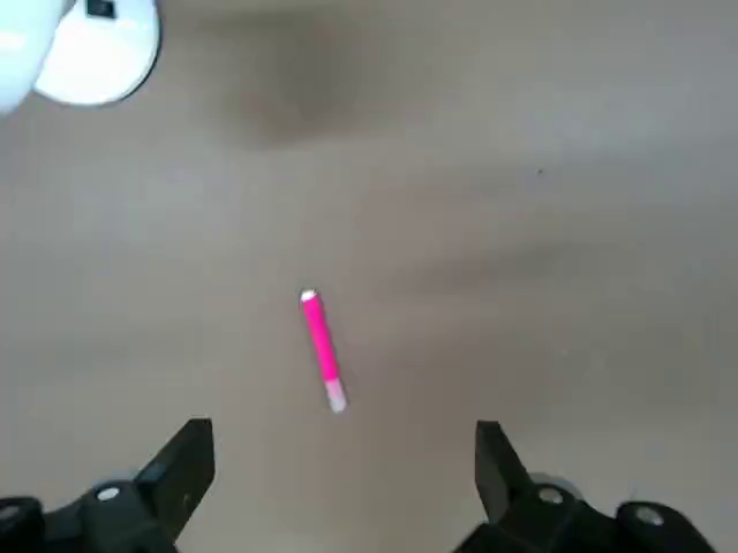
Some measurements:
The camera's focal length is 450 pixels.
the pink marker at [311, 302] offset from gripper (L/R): left by 0.056m
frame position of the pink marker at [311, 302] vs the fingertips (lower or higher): higher
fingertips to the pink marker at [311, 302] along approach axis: 0.292m
